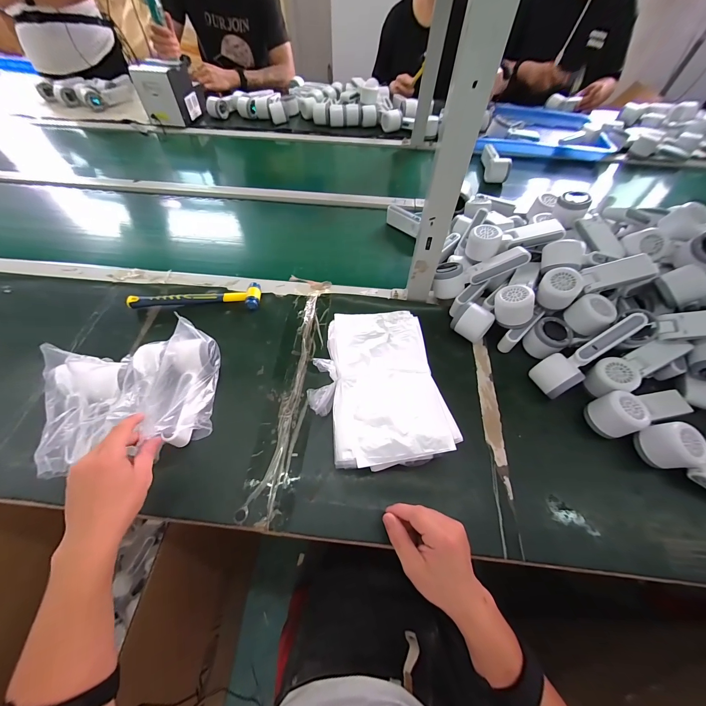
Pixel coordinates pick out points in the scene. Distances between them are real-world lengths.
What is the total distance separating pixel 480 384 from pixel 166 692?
29.25 inches

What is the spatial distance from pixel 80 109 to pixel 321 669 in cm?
178.4

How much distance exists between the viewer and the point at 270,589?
92.7 cm

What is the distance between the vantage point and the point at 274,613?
35.56 inches

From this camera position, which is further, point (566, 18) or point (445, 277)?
point (566, 18)

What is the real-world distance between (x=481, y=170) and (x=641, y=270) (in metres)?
0.641

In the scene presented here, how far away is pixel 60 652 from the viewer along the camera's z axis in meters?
0.259

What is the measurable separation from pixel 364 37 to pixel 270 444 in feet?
7.293

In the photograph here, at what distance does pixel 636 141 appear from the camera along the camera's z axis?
900 mm

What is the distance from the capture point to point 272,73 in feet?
3.808

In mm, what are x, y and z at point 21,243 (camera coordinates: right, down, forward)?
(-1770, -586, 1583)

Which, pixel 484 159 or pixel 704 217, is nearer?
pixel 704 217

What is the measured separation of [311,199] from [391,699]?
3.361ft

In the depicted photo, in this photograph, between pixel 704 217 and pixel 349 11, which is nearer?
pixel 704 217

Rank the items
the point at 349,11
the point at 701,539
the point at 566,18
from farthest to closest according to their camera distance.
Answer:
the point at 349,11 > the point at 566,18 > the point at 701,539

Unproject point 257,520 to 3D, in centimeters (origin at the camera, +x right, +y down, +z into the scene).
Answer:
(-12.4, 21.7, 38.4)

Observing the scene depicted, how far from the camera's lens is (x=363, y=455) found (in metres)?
0.389

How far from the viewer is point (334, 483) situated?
414mm

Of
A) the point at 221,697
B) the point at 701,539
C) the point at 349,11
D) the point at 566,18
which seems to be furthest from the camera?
the point at 349,11

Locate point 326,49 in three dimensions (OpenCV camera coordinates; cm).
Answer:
(-18.3, -210.0, 205.2)

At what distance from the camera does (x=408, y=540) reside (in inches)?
13.41

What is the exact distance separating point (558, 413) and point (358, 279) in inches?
16.90

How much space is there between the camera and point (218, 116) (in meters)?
1.057
